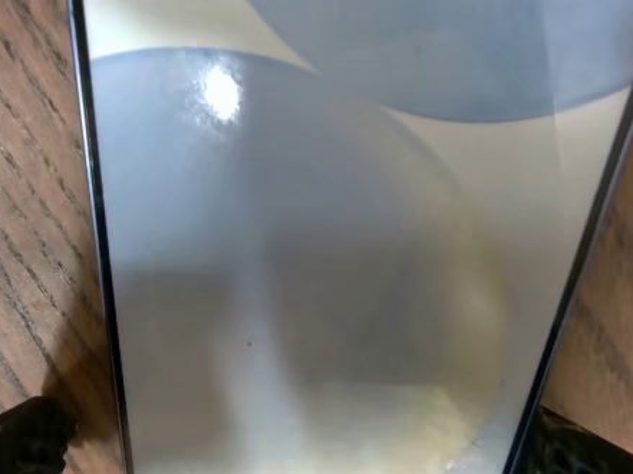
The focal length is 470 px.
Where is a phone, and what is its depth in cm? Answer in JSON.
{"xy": [353, 152], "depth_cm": 7.5}
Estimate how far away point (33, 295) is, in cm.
8.7
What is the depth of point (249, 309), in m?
0.086
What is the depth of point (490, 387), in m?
0.092
